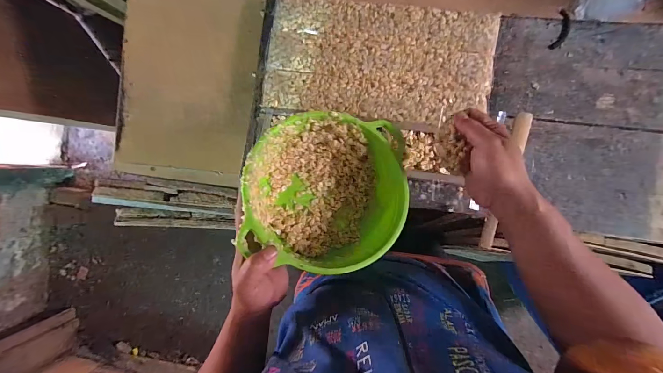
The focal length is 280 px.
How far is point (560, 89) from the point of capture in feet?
1.576

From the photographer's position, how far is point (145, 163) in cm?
56.8

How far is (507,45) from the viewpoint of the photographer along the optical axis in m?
0.491

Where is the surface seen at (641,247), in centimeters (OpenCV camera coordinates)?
(59.6, 11.6, 54.6)

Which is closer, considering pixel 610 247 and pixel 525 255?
pixel 525 255

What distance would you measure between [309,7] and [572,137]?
49.4 centimetres

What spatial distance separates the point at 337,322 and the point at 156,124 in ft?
1.593

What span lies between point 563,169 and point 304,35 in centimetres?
49.4

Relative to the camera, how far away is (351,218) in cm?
43.7

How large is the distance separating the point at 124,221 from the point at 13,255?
4.366ft

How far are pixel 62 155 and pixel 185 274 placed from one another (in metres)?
1.001

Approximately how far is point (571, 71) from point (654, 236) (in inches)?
11.90

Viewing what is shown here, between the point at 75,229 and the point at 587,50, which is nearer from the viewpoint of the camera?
the point at 587,50

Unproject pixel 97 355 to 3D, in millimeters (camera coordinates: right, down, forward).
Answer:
(-1218, 877, 1477)

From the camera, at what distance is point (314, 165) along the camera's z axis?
0.442m

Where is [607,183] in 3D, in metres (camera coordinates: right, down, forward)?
(0.456, -0.005, 0.469)

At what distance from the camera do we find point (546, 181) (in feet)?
1.587

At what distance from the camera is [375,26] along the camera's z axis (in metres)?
0.470

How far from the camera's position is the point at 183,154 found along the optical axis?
54.6cm

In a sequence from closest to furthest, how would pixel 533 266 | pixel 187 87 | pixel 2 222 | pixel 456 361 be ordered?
pixel 456 361 → pixel 533 266 → pixel 187 87 → pixel 2 222

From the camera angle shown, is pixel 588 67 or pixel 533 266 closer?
pixel 533 266

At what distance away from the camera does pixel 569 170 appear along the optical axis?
1.568 feet

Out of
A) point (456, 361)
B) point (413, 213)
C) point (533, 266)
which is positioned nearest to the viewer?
point (456, 361)
